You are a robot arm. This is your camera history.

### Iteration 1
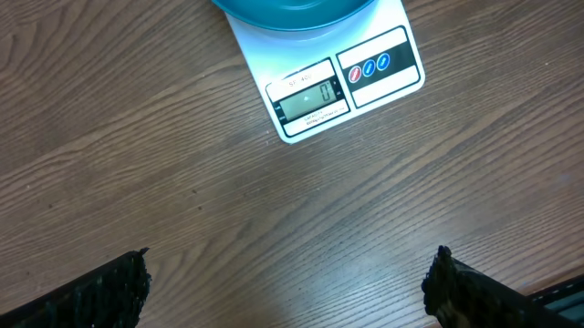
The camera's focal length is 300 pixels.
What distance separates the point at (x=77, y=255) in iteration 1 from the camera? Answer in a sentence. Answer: The point at (x=77, y=255) in iteration 1 is at a depth of 333 millimetres.
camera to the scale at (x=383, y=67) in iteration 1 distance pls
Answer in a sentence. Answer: The distance from the camera to the scale at (x=383, y=67) in iteration 1 is 280 millimetres.

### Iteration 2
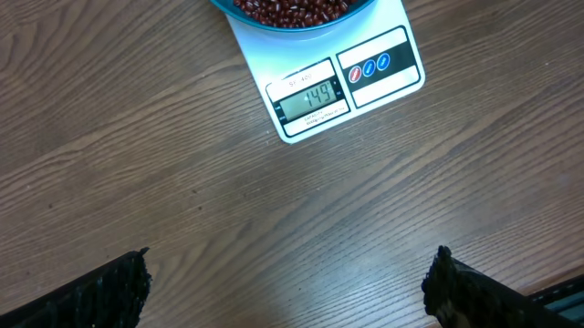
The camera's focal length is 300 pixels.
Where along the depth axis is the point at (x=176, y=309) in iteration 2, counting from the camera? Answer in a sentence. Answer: The camera sees the point at (x=176, y=309) in iteration 2 at a depth of 340 millimetres.
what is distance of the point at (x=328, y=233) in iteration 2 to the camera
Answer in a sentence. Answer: Relative to the camera, the point at (x=328, y=233) in iteration 2 sits at a depth of 323 millimetres.
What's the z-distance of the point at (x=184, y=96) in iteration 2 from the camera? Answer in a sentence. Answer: The estimated depth of the point at (x=184, y=96) in iteration 2 from the camera is 309 millimetres.
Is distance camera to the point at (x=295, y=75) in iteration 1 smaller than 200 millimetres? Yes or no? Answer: no
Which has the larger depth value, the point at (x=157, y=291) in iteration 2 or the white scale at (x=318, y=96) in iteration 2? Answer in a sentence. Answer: Of the point at (x=157, y=291) in iteration 2 and the white scale at (x=318, y=96) in iteration 2, the camera is farther from the point at (x=157, y=291) in iteration 2.
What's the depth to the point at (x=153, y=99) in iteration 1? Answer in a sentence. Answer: The point at (x=153, y=99) in iteration 1 has a depth from the camera of 309 millimetres.
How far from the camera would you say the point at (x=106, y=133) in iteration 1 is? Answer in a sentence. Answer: From where the picture was taken, the point at (x=106, y=133) in iteration 1 is about 315 millimetres away.
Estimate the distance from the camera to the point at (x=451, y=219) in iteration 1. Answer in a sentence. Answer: Along the camera's viewing axis, the point at (x=451, y=219) in iteration 1 is 315 millimetres out.
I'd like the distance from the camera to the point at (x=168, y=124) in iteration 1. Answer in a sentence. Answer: From the lens, the point at (x=168, y=124) in iteration 1 is about 311 millimetres away.
